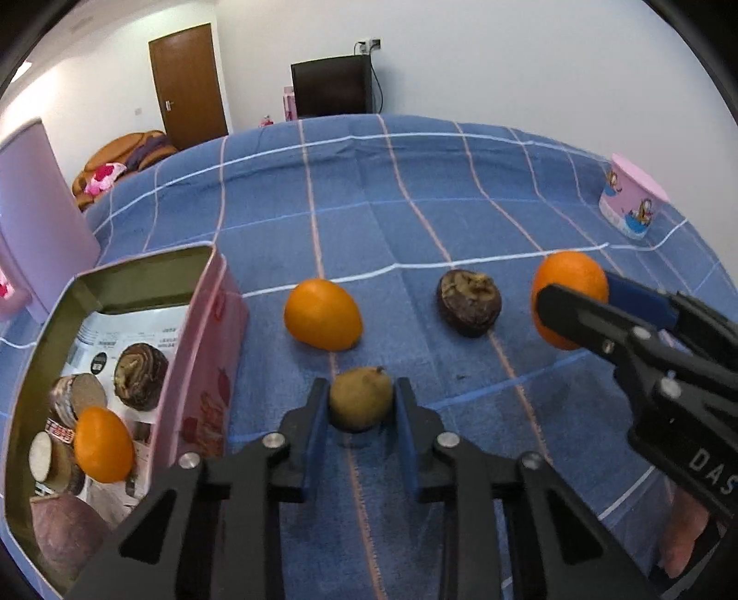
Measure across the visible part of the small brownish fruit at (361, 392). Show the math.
True size: about 2.6 cm
Endpoints: (361, 367), (361, 432)
Size in pixels = 432 - 367 = 65 px
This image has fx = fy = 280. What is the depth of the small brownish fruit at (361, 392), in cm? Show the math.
Distance from the camera = focal length * true size / size in pixels = 280 * 2.6 / 65 = 11.2 cm
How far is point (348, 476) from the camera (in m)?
0.102
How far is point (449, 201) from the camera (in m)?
0.244
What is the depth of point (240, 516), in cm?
4.7
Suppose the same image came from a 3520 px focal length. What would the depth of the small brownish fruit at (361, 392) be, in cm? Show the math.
Distance from the camera = focal length * true size / size in pixels = 3520 * 2.6 / 65 = 140.8 cm
